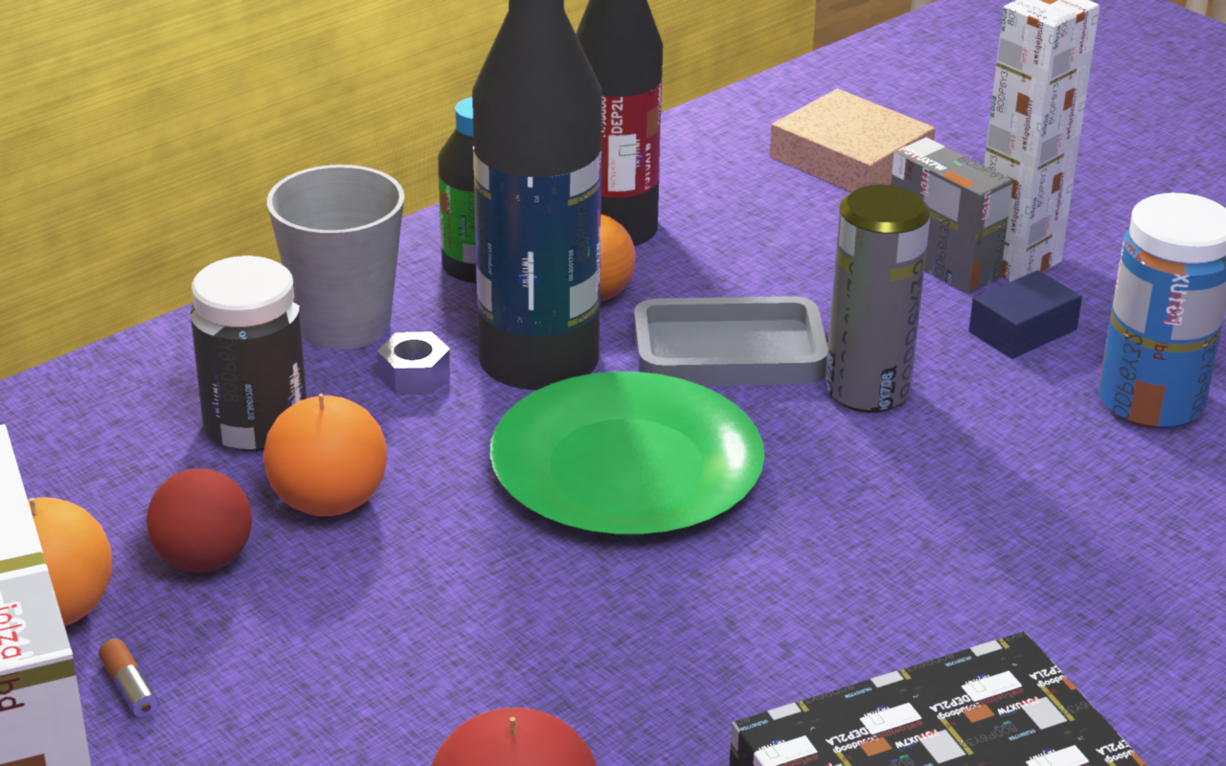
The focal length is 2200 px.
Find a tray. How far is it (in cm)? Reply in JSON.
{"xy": [732, 340], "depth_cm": 140.5}
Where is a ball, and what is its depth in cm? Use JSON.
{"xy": [198, 520], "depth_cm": 117.6}
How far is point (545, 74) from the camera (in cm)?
125.1
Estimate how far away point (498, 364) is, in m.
1.361
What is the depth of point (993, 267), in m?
1.464
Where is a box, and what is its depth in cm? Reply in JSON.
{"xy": [958, 212], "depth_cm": 143.7}
